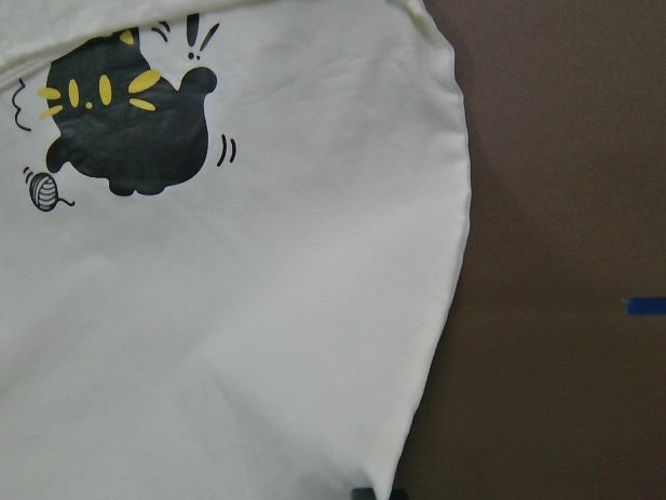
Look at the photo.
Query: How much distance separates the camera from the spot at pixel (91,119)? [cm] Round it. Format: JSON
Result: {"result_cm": 35}
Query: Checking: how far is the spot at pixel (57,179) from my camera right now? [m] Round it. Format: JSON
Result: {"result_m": 0.35}
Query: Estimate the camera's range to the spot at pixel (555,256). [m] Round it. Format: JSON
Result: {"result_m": 0.28}
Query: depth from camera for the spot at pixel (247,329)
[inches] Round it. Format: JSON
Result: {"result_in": 12}
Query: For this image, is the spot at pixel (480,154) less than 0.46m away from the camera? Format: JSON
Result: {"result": true}
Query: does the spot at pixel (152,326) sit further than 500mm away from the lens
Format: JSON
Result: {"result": false}
